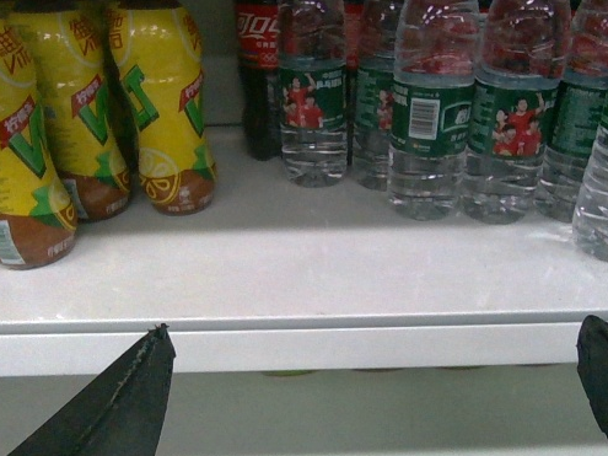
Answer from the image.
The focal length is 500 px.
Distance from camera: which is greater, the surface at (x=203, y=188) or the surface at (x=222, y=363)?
surface at (x=203, y=188)
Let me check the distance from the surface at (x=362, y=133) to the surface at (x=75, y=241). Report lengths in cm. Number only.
27.1
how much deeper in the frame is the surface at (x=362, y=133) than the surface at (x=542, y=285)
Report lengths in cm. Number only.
13.0
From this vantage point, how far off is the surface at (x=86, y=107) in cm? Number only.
39.5
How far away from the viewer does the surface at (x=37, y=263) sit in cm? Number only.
37.6
